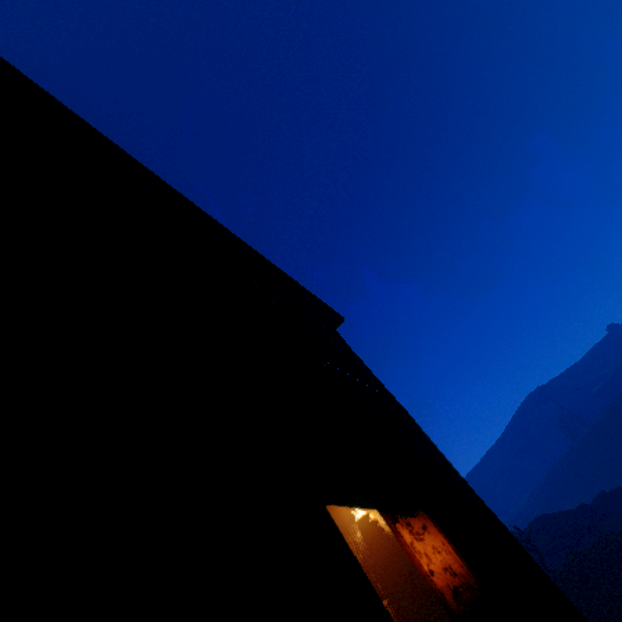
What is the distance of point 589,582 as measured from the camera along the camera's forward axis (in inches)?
1001

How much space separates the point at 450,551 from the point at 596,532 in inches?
1797

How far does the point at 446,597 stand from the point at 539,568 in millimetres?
3130

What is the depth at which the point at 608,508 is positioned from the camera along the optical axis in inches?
1747

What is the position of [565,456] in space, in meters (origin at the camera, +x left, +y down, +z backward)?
(-41.61, 24.01, -79.36)

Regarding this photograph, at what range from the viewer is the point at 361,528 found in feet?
22.0

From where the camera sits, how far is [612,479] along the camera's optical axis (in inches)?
2688

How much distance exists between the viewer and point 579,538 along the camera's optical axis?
40.4 metres

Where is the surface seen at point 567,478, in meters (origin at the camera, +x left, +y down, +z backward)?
(-40.17, 26.60, -76.28)

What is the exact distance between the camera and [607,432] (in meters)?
71.6

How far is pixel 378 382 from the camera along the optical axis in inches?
289

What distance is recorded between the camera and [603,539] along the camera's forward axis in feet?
103

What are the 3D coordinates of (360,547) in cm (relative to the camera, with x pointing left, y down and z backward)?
(-67, 343, -662)

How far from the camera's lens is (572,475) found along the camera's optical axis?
75.4m
